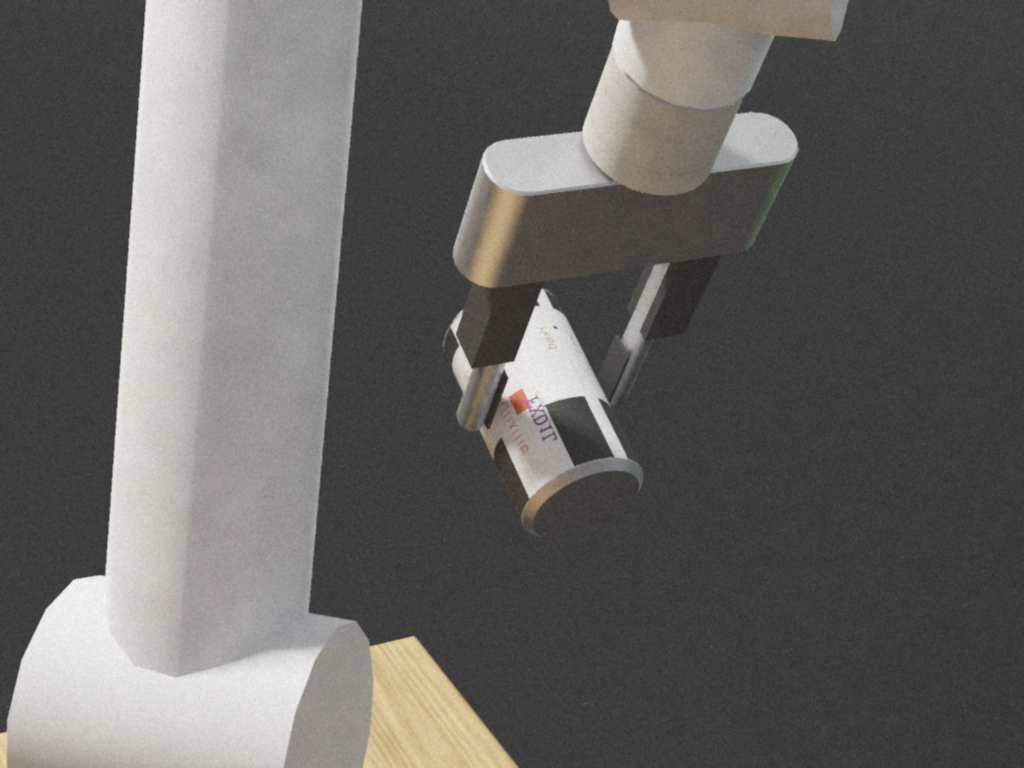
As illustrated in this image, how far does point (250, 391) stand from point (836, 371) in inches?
90.18

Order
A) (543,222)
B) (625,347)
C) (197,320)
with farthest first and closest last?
1. (625,347)
2. (543,222)
3. (197,320)

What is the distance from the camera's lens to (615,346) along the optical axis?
39.43 inches

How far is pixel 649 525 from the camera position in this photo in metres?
2.38

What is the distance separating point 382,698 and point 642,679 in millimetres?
1155

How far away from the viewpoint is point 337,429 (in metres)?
2.59

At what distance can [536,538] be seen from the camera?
2.34 metres

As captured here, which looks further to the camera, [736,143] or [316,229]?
[736,143]

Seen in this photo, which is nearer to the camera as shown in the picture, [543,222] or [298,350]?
[298,350]

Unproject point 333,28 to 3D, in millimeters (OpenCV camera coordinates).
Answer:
(-51, -102, 563)

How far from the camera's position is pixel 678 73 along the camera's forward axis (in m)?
0.80

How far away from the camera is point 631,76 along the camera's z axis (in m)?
0.81

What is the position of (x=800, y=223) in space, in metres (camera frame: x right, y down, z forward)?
(0.491, -0.273, 3.339)

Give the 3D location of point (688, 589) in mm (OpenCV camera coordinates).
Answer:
(202, 235, 2243)

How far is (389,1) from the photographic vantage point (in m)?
4.64

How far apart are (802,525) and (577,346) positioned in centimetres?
141.7

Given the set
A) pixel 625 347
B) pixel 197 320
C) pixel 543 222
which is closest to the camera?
pixel 197 320

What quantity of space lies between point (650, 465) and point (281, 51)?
6.530 feet

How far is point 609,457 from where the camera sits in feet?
3.17

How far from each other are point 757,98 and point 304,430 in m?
3.51

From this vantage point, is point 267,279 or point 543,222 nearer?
point 267,279

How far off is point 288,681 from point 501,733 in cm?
143.2

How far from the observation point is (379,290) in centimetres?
302.7
